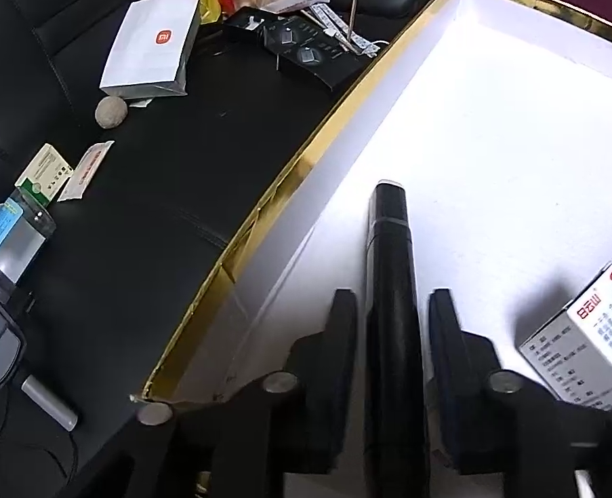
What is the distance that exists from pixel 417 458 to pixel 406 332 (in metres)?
0.036

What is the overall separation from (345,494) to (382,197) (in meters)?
0.110

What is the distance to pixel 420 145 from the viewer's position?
0.192 m

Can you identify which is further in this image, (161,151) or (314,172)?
(161,151)

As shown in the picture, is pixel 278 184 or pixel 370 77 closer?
pixel 278 184

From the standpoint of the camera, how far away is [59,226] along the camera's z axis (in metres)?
0.633

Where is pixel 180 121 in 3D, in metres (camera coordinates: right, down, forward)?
(-0.245, -0.231, 0.741)

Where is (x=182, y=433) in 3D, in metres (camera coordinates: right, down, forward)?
(-0.026, 0.037, 0.075)

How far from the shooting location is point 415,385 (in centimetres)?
10.4

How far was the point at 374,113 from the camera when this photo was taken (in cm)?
18.5

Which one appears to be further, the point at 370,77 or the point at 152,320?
the point at 152,320

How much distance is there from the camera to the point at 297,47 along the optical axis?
0.787 m

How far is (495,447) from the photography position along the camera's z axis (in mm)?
64

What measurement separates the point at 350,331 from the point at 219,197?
0.564m

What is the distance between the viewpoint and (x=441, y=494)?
11.3 cm

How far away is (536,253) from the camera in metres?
0.158

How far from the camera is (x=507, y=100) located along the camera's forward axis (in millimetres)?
208

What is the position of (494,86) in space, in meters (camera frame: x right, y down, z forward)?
(0.110, -0.096, 0.215)

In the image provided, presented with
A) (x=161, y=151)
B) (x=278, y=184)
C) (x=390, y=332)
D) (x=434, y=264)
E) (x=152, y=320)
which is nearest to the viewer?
(x=390, y=332)

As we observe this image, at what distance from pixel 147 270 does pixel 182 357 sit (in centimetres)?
51.4

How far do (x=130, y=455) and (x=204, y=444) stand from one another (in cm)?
1.5

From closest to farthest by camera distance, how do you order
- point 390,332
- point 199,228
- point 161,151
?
point 390,332, point 199,228, point 161,151

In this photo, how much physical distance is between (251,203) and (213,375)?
51.2 centimetres
